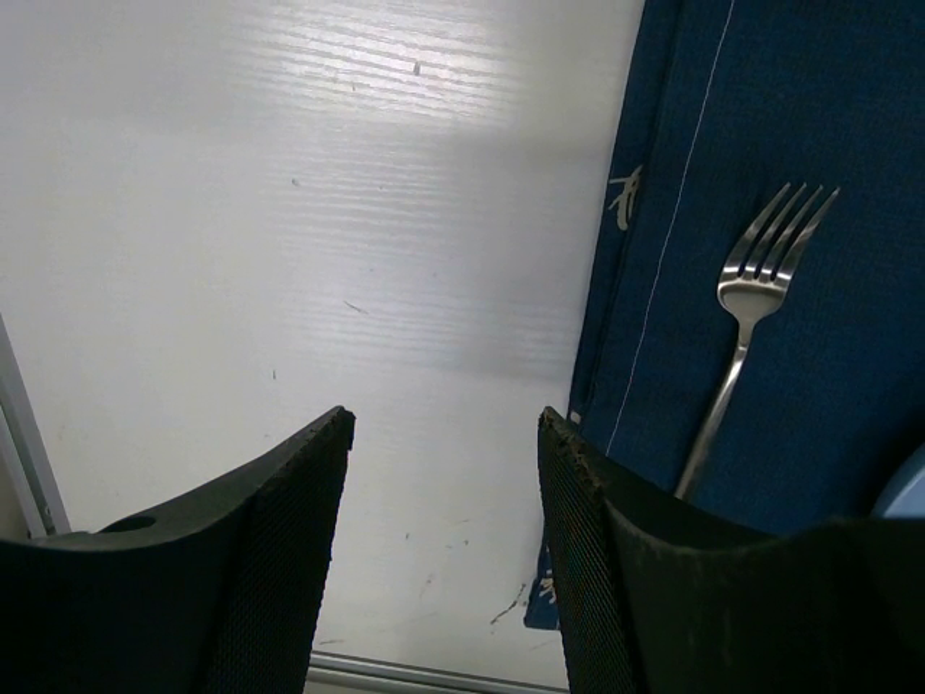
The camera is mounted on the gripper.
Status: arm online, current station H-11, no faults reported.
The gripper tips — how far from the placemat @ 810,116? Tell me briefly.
Roughly 0.166 metres.
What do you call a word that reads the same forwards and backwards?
It is called a palindrome.
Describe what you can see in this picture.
A dark two-fingered gripper is held open over a white, wood-grained surface, with a metal fork lying on a dark blue cloth to the right and the edge of a pale blue object at the far right.
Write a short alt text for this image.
Open gripper above a white table beside a fork on a navy cloth.
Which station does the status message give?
Station H-11
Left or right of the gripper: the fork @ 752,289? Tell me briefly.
Going by the photo, right.
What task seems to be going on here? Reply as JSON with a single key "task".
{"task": "setting or clearing a table"}
